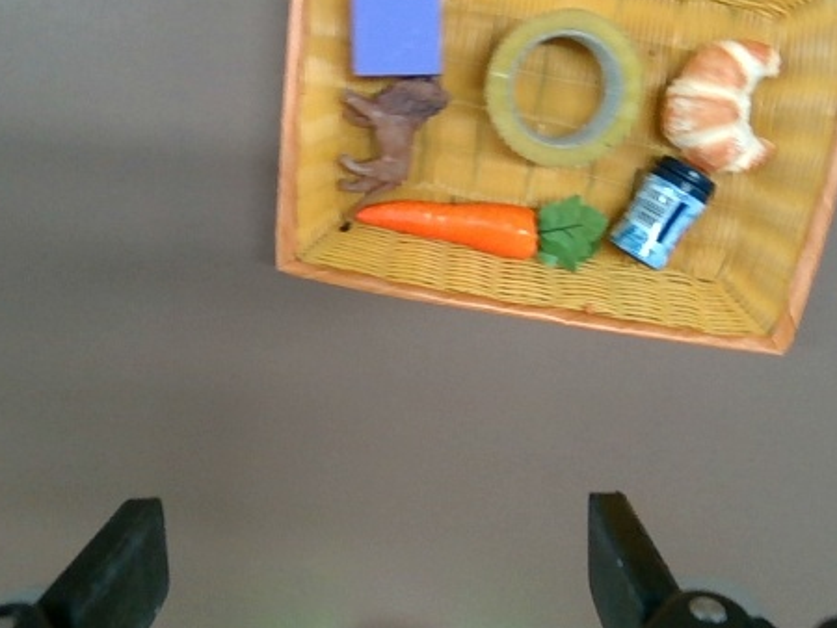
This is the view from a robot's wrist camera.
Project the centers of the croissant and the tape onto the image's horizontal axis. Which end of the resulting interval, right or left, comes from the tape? left
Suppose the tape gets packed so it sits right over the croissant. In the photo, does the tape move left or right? right
